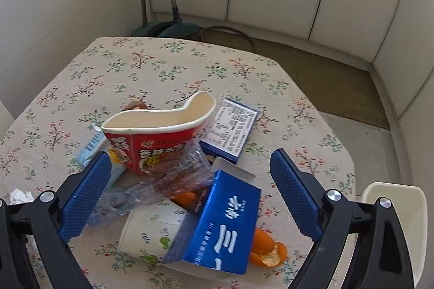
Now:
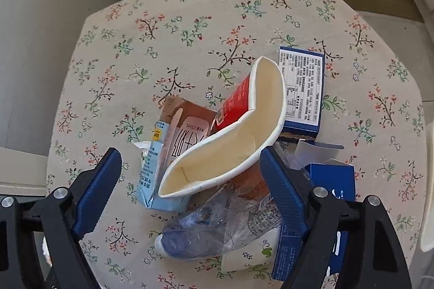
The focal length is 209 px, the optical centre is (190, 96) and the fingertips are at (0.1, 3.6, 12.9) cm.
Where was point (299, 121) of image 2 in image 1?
[222, 149]
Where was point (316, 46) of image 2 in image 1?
[257, 109]
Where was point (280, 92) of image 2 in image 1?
[207, 109]
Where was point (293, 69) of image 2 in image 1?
[230, 114]
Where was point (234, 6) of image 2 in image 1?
[206, 66]
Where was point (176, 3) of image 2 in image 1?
[166, 52]
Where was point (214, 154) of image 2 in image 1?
[145, 118]
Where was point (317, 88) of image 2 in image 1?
[245, 131]
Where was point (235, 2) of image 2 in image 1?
[207, 64]
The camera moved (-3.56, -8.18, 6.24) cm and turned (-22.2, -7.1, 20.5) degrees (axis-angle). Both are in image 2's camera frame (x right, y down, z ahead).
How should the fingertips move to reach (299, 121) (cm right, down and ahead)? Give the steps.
Same point in image 1: (222, 149)
Lens distortion: noticeable, but triangulation still works here
With the camera's turn undone = (222, 149) rotated by (22.2, 7.1, -20.5) degrees = (251, 49)
Parallax in y = 49 - 121 = -72 px
Pixels from centre = 49 - 96 = -47 px
Depth = (focal length · move down - pixels from centre · move ahead) / parallax = (209 · (-8.18) - (-47) · 6.24) / (-72) = (-1709.62 - (-293.28)) / (-72) = -1416.34 / (-72) = 19.7 cm
Right of the camera ≈ 11.5 cm
Down from the camera ≈ 2.6 cm
From the fingertips = (right, down, depth) - fingertips = (11.5, 2.6, 19.7) - (0.1, 3.6, 12.9) = (11.4, -1.0, 6.8) cm
Would the fingertips close on that exact spot? no
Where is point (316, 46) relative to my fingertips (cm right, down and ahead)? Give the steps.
Same point in image 1: (257, 109)
Lens distortion: too large to triangulate
Estimated depth ≈ 22.8 cm
Right of the camera ≈ 16.3 cm
Down from the camera ≈ -6.5 cm
From the fingertips = (right, down, depth) - fingertips = (16.3, -6.5, 22.8) - (0.1, 3.6, 12.9) = (16.2, -10.1, 9.9) cm
Would the fingertips close on that exact spot? no
